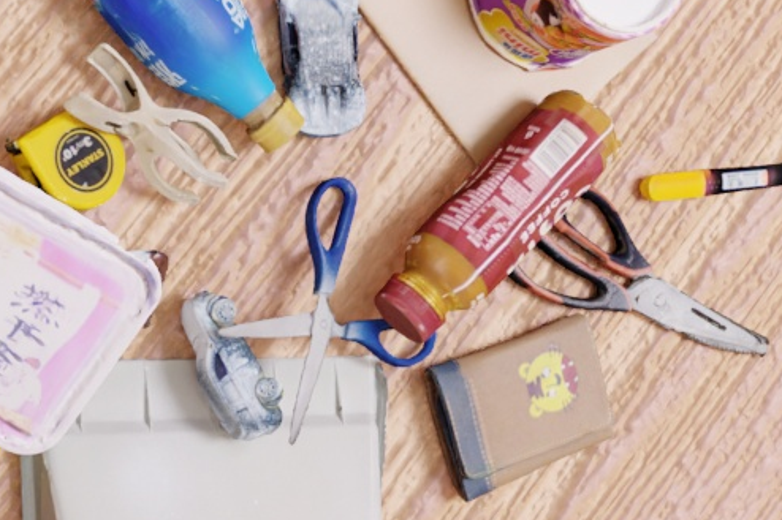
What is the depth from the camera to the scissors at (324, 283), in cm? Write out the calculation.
Opposite edges: (314, 188), (422, 363)
Actual size across the line of sight ≈ 11.9 cm
Size in the image = √((422 - 314)² + (363 - 188)²) = 206 px
Focal length ≈ 1450 px
Depth = focal length · actual size / size in the image = 1450 · 11.9 / 206 = 83.8 cm
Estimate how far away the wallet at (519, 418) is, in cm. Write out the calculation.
Opposite edges: (441, 436), (604, 376)
Actual size across the line of sight ≈ 10.9 cm
Size in the image = √((604 - 441)² + (436 - 376)²) = 174 px
Depth = focal length · actual size / size in the image = 1450 · 10.9 / 174 = 90.8 cm
